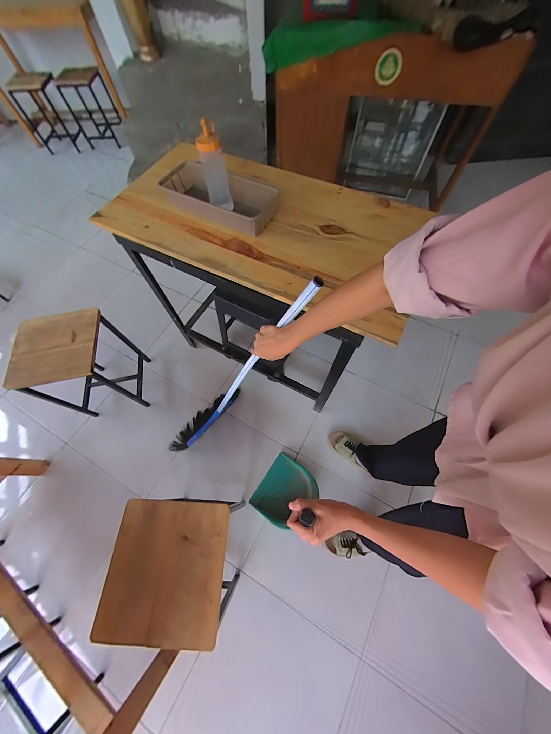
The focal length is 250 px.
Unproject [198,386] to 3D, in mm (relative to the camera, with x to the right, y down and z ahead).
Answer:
(-438, 111, 1401)

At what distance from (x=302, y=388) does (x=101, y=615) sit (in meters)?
0.896

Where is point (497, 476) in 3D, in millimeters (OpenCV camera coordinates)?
(215, 106, 238)

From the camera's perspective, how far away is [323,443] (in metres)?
1.163

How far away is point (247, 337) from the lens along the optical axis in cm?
131.7

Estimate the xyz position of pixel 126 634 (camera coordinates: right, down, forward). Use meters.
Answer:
(-0.343, 0.615, 0.564)

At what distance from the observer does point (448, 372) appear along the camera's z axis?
1213 mm

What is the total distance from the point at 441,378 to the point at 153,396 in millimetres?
1438

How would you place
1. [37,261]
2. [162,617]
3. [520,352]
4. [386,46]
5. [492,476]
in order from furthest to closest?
[37,261], [386,46], [162,617], [492,476], [520,352]

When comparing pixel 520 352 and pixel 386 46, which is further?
pixel 386 46

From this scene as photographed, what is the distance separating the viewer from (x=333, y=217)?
74.8cm

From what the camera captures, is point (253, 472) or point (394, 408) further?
point (394, 408)

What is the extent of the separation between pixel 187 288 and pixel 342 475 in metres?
1.341

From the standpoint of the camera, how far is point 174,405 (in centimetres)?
121.8

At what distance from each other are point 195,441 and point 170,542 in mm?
481

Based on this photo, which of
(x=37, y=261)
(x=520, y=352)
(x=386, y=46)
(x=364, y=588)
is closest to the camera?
(x=520, y=352)

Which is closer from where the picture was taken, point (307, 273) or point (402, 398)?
point (307, 273)

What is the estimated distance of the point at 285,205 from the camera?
77.6cm

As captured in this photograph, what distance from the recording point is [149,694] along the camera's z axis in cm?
58.2

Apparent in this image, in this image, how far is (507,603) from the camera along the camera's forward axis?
0.233m

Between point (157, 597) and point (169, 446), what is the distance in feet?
1.902

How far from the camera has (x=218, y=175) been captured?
68.9cm

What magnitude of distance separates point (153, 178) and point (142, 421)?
1.004 m
